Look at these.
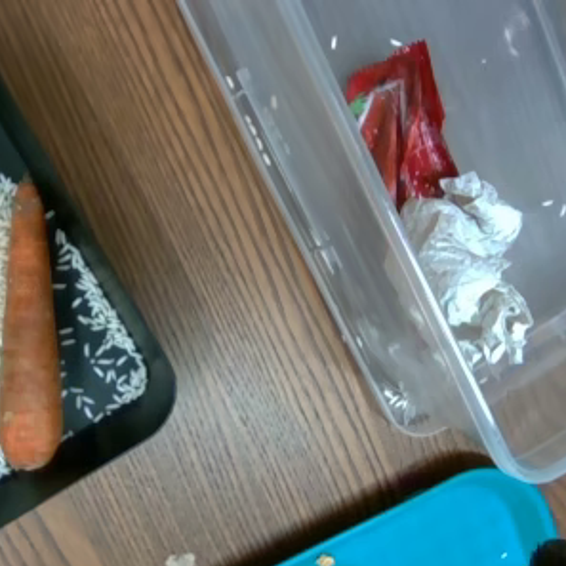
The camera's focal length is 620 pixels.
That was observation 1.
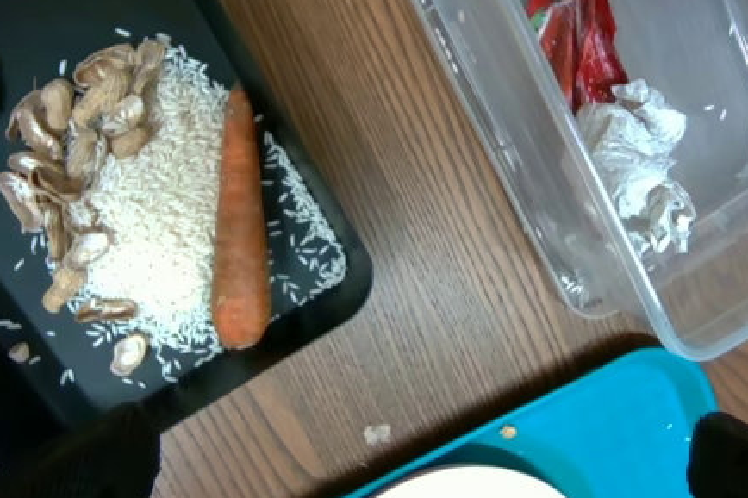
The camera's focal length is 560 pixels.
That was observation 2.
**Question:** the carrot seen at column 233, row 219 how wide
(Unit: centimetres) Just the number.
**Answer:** 2.3

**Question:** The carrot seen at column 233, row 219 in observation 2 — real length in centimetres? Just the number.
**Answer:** 12.8

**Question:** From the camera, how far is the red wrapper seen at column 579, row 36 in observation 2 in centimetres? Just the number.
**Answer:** 28.7

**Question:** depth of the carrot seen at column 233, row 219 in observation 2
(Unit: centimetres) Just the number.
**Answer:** 27.1

